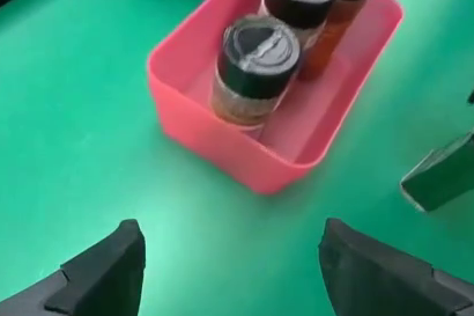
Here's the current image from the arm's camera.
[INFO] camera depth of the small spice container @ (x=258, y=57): 199mm
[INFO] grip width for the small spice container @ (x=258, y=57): 41mm
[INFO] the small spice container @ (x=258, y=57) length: 64mm
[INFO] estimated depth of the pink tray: 235mm
